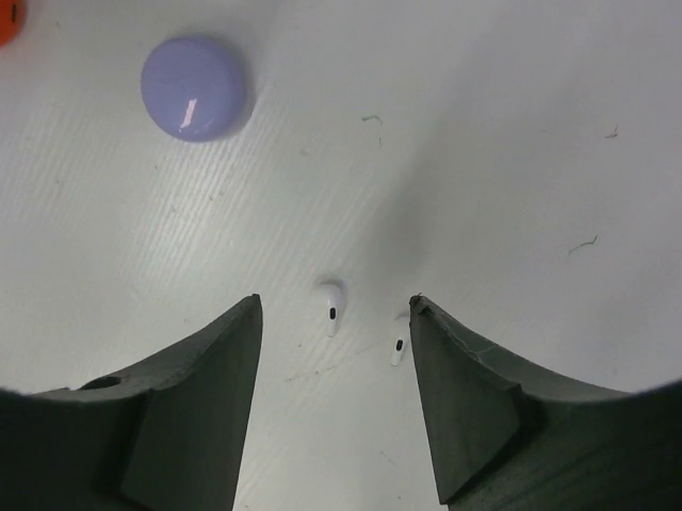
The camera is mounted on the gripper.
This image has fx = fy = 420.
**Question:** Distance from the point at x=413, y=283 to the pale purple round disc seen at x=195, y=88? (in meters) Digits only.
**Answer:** 0.152

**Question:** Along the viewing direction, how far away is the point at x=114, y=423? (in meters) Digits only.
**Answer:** 0.053

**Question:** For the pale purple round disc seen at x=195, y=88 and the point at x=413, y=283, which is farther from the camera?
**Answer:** point at x=413, y=283

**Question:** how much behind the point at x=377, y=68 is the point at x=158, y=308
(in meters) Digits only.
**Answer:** 0.039

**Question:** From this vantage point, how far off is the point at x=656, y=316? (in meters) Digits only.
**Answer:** 0.238

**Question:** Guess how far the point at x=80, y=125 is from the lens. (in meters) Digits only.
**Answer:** 0.222

